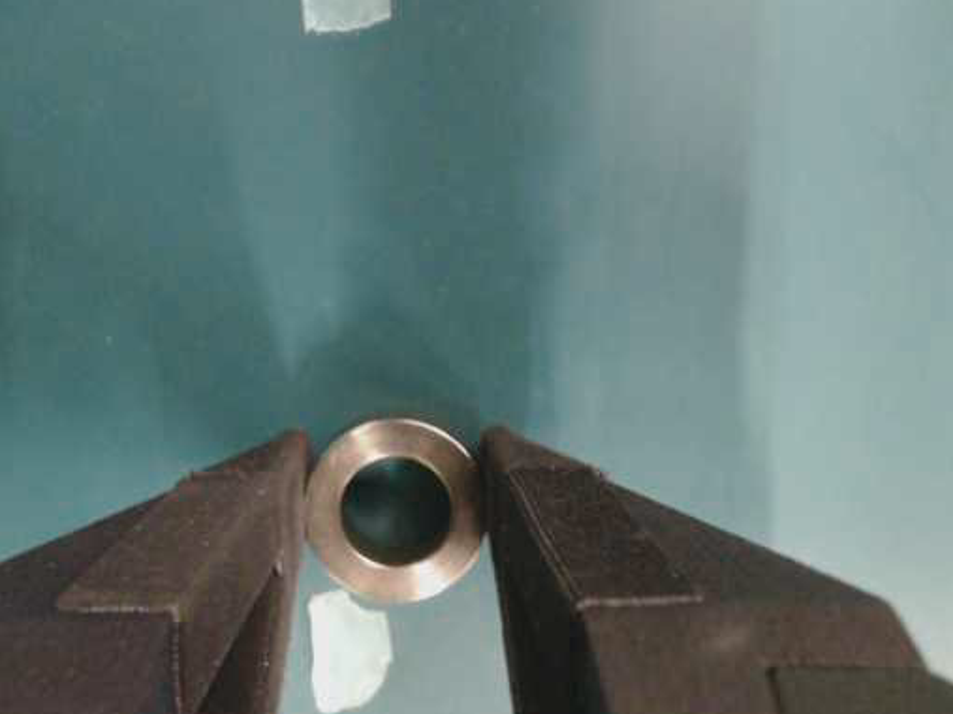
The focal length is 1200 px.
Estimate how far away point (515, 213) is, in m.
0.147
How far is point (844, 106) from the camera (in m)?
0.145
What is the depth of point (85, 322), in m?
0.148
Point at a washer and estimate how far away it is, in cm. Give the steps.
Pixel: (395, 510)
Edge pixels: (394, 419), (394, 602)
Apparent span = 602 − 419 = 183 px
Physical span ≈ 2.3 cm
Distance = focal length × physical span / apparent span = 1200 × 2.3 / 183 = 15.1 cm
